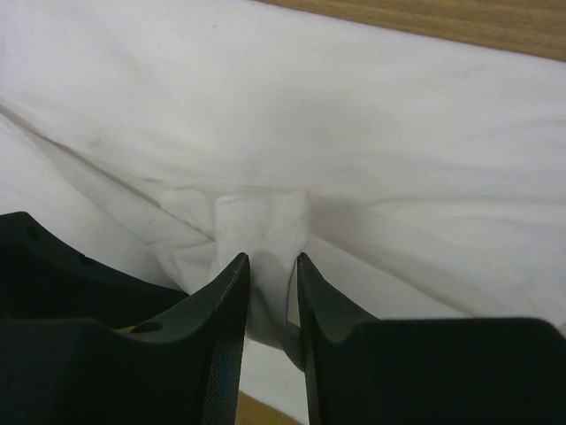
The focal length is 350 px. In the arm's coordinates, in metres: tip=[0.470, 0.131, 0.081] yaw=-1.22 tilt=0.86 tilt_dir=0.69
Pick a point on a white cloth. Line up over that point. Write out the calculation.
White cloth: pixel (423, 143)
Where the gripper would land: (281, 255)
Gap right in the picture ≈ 0.060 m
Gap up in the picture ≈ 0.053 m
Picture right, in the arm's axes = (cos(yaw), sin(yaw)) = (cos(-1.22), sin(-1.22)) = (0.344, -0.939)
Picture up, in the arm's axes = (-sin(yaw), cos(yaw)) = (0.939, 0.344)
Move = gap right × picture right + gap up × picture up = 0.060 × (0.344, -0.939) + 0.053 × (0.939, 0.344) = (0.070, -0.038) m
Target = tip + move = (0.470, 0.131) + (0.070, -0.038) = (0.540, 0.093) m
Length of the move = √(0.070² + (-0.038)²) = 0.080 m
Lined up to begin with (within 0.02 m)? 0.080 ≥ 0.02, so no
